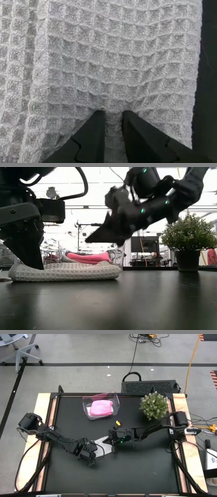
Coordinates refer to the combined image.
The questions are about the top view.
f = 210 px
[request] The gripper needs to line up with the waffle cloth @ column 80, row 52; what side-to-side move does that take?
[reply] 1.7cm left
